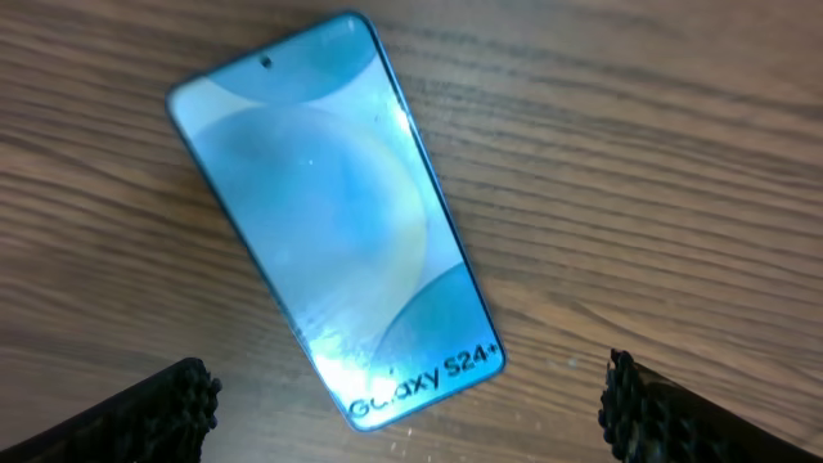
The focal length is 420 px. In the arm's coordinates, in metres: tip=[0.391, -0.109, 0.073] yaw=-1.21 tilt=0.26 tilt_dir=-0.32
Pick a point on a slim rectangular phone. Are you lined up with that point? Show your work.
Slim rectangular phone: at (292, 117)
Where the gripper would land: (379, 272)
Error right in the image ≈ -0.030 m
Error up in the image ≈ 0.058 m
Image right, in the arm's axes = (cos(yaw), sin(yaw)) = (cos(-1.21), sin(-1.21)) = (0.353, -0.936)
Image up, in the arm's axes = (-sin(yaw), cos(yaw)) = (0.936, 0.353)
Move = error right × image right + error up × image up = -0.030 × (0.353, -0.936) + 0.058 × (0.936, 0.353) = (0.044, 0.049) m
Target = tip + move = (0.391, -0.109) + (0.044, 0.049) = (0.435, -0.060) m
Length of the move = √(0.044² + 0.049²) = 0.066 m
Lined up (within 0.02 m)? 0.066 ≥ 0.02, so no
